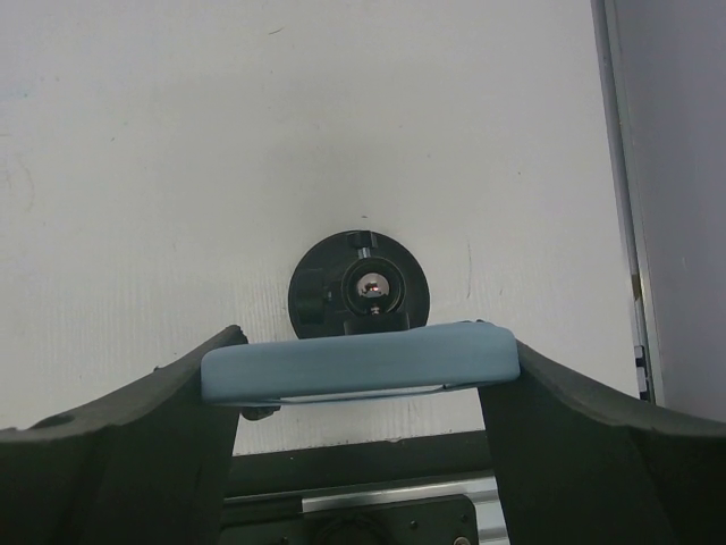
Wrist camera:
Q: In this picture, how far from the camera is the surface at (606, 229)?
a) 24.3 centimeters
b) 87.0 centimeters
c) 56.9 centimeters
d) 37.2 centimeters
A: d
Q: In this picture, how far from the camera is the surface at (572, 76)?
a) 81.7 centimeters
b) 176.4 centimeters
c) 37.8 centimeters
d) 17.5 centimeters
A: c
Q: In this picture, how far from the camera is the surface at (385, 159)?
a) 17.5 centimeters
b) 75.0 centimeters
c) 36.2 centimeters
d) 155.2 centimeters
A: c
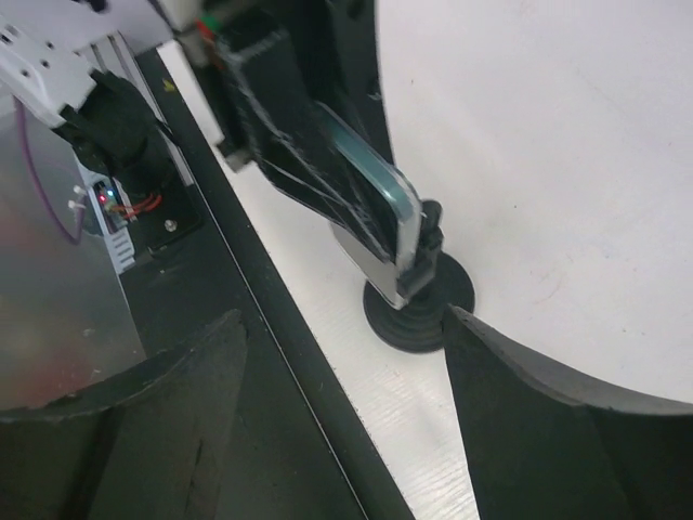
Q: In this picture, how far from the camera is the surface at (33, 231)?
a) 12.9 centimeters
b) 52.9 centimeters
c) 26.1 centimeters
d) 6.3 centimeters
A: b
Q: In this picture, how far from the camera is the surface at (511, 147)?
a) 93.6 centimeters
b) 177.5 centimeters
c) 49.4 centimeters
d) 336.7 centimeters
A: c
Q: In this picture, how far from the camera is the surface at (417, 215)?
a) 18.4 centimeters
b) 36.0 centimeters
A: a
